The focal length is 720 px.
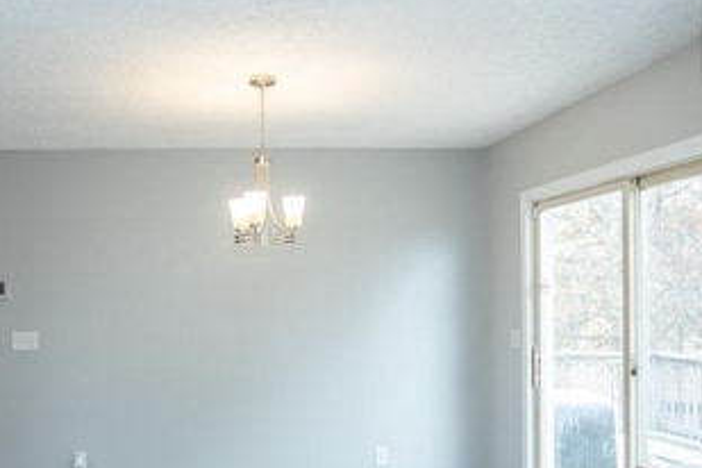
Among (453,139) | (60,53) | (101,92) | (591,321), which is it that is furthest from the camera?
(453,139)

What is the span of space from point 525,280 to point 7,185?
11.3ft

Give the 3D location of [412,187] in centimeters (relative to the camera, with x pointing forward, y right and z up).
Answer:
(516, 40, 31)

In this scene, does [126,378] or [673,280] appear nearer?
[673,280]

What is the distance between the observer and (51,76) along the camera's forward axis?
123 inches

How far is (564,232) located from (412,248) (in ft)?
3.44

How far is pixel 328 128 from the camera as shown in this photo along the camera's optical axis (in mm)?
4428

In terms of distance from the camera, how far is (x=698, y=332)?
10.9ft

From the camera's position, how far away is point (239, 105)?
378 cm

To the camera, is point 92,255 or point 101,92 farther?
point 92,255

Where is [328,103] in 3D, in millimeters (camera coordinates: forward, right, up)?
(3839, -138, 677)

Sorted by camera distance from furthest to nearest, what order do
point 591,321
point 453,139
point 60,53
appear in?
point 453,139
point 591,321
point 60,53

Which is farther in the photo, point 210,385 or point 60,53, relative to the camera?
point 210,385

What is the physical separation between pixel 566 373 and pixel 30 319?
341cm

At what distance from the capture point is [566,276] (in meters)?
4.42

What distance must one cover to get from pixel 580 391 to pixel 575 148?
135 cm

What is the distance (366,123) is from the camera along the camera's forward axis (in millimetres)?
4347

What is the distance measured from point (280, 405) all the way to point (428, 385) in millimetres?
1036

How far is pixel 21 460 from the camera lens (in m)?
4.45

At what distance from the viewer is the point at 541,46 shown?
3.16m

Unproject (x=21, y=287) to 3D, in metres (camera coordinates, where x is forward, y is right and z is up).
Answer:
(4.54, -2.23, -0.36)

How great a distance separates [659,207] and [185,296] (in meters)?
2.84

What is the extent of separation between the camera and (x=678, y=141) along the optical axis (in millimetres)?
3248
